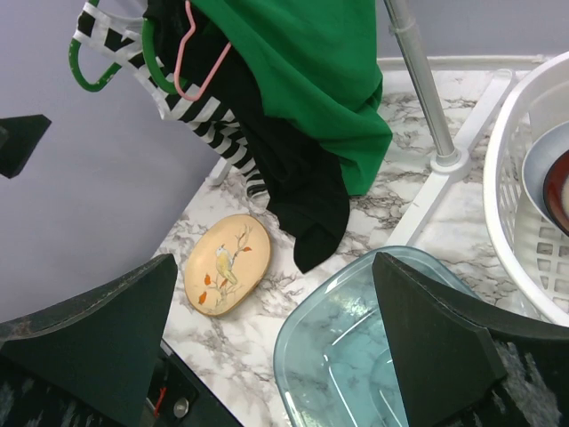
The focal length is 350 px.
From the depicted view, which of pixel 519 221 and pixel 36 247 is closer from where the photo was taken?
pixel 519 221

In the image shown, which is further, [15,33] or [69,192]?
[69,192]

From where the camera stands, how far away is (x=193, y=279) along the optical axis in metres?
0.690

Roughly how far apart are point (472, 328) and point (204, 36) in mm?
413

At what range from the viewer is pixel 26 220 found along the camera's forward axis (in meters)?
0.665

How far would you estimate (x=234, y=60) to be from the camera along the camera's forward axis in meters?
0.427

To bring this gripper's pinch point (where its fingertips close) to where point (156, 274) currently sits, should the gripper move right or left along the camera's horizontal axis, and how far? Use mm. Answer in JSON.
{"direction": "left", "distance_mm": 42}

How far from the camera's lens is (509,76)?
1.824 feet

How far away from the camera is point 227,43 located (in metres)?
0.405

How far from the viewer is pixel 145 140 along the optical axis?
0.778 metres

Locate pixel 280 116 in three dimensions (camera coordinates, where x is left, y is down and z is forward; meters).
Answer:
(0.009, -0.144, 0.507)

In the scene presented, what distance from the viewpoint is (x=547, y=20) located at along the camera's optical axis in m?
0.526

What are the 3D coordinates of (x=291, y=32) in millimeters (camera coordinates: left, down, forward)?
(-5, -231, 439)

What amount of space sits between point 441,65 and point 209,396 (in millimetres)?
729

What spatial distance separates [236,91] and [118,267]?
1.868ft

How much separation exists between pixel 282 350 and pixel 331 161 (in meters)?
0.335

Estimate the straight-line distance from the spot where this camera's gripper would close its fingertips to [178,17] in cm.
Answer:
31.9

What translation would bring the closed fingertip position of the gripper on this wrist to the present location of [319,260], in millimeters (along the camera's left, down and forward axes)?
(-60, 54, 431)

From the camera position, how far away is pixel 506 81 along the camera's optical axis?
55.4cm

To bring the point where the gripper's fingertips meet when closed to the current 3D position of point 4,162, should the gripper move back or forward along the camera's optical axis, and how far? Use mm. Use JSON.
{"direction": "forward", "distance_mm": 199}

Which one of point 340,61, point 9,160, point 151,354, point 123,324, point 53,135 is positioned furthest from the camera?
point 53,135

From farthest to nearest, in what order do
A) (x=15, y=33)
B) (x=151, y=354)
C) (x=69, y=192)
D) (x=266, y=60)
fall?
(x=69, y=192) > (x=15, y=33) > (x=266, y=60) > (x=151, y=354)

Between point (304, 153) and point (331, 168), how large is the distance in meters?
0.058

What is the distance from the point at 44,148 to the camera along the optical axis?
65.3 cm

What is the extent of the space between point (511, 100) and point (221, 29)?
0.322 m

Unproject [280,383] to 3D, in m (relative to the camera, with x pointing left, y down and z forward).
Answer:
(0.008, 0.208, 0.430)

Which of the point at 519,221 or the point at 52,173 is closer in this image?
the point at 519,221
